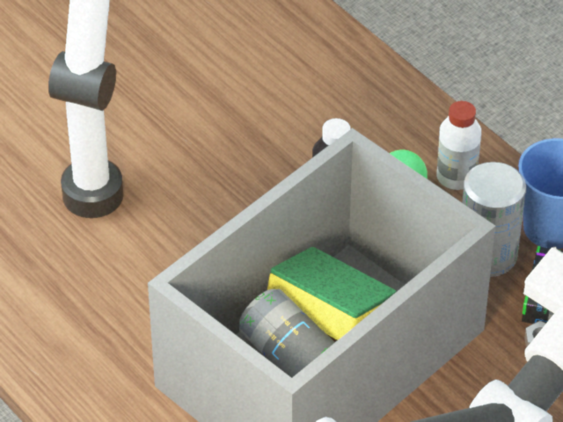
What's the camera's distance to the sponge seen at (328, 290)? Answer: Around 2.28 m
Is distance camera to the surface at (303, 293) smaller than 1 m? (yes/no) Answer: No
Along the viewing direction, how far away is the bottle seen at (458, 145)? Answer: Around 2.47 m
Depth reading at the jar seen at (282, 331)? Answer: Around 2.24 m
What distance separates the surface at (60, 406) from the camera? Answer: Around 2.32 m
